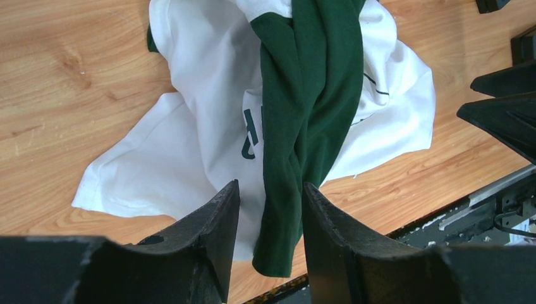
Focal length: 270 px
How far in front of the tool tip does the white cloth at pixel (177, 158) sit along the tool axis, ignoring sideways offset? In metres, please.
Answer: 0.065 m
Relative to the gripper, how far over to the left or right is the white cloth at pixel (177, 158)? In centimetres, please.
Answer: 8.1 cm to the left
